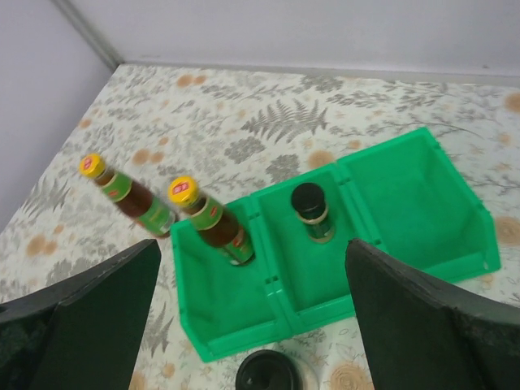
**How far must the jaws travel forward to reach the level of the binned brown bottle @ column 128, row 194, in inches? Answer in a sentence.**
The forward offset of the binned brown bottle @ column 128, row 194 from the gripper's fingertips along the gripper's pointing direction is 9.1 inches.

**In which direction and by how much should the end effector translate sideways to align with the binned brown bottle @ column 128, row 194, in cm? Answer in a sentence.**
The horizontal offset in the image from the tool tip to the binned brown bottle @ column 128, row 194 is 16.9 centimeters left.

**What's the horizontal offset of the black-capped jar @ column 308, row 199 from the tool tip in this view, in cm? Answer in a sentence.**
The lateral offset of the black-capped jar @ column 308, row 199 from the gripper fingertips is 6.5 centimeters right.

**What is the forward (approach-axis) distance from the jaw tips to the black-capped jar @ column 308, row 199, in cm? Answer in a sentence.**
Looking down the gripper's axis, the fingertips are behind the black-capped jar @ column 308, row 199 by 18.0 centimeters.

